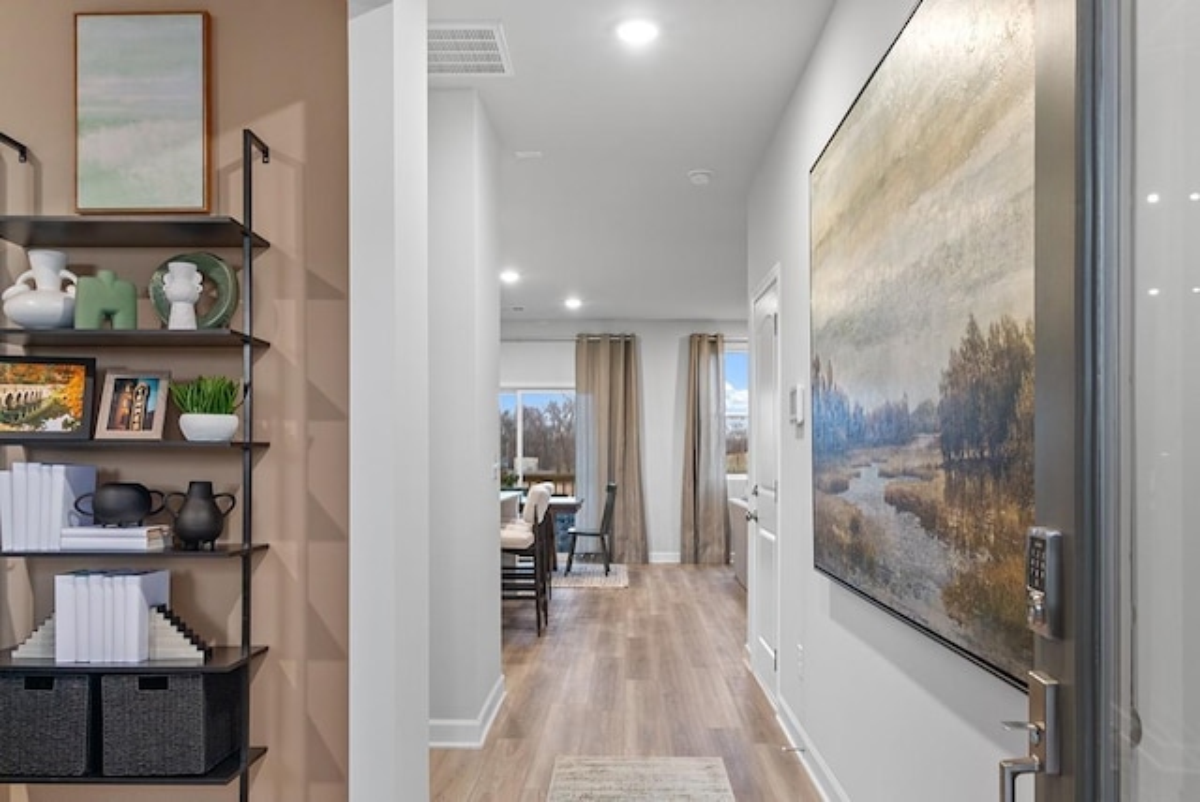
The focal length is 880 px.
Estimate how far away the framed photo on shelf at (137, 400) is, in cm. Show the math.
Opposite edges: (99, 404), (167, 404)
Physical size ≈ 16.1 cm
Apparent size = 167 - 99 = 68 px
Depth = focal length · physical size / apparent size = 880 · 16.1 / 68 = 208.4 cm
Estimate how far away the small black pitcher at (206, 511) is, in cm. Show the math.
Opposite edges: (166, 497), (235, 497)
Physical size ≈ 15.9 cm
Apparent size = 235 - 166 = 69 px
Depth = focal length · physical size / apparent size = 880 · 15.9 / 69 = 202.8 cm
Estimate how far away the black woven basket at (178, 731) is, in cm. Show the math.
Opposite edges: (101, 725), (240, 725)
Physical size ≈ 30.9 cm
Apparent size = 240 - 101 = 139 px
Depth = focal length · physical size / apparent size = 880 · 30.9 / 139 = 195.6 cm
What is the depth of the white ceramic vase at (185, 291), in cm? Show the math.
Opposite edges: (182, 261), (182, 330)
Physical size ≈ 16.2 cm
Apparent size = 330 - 261 = 69 px
Depth = focal length · physical size / apparent size = 880 · 16.2 / 69 = 206.6 cm
